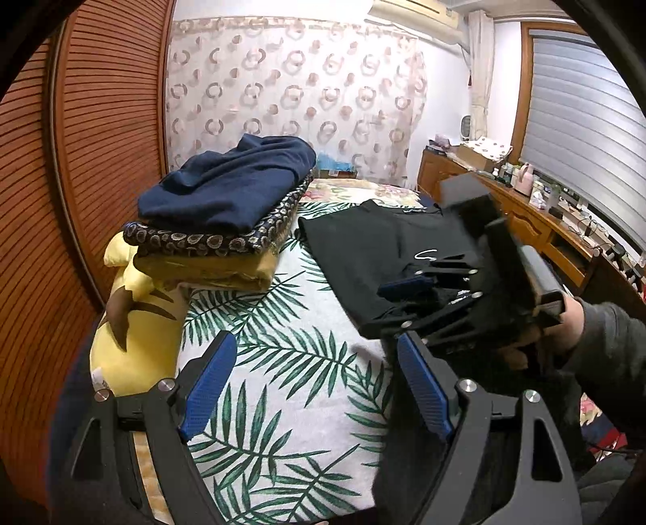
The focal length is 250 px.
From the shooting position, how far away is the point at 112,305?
10.64 inches

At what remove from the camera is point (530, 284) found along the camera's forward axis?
0.117m

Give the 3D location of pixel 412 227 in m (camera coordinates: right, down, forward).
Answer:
(0.167, -0.079, 0.412)

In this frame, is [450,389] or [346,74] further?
[346,74]

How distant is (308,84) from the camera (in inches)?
61.67

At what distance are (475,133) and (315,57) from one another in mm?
1487

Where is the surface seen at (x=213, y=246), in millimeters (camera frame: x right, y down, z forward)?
(-96, -25, 217)

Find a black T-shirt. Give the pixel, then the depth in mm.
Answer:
(375, 242), 353 mm

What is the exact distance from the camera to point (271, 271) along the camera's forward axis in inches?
9.78

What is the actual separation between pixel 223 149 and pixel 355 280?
196.8 centimetres

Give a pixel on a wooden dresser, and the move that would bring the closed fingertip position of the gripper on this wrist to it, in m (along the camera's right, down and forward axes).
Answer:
(525, 218), offset (1.250, -0.362, 0.961)

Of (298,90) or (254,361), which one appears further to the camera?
(298,90)

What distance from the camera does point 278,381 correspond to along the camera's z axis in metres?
0.184

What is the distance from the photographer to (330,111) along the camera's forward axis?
5.682 ft

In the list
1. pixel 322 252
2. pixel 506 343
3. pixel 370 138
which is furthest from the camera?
pixel 370 138

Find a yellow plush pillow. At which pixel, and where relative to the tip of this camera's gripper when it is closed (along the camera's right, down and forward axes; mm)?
[133, 321], offset (-265, 36, 153)

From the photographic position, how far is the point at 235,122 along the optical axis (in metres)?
1.654

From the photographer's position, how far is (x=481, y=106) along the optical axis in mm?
1469

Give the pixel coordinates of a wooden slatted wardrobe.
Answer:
[81,161]

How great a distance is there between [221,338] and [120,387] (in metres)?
0.276

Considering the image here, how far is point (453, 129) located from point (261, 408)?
267.8 cm
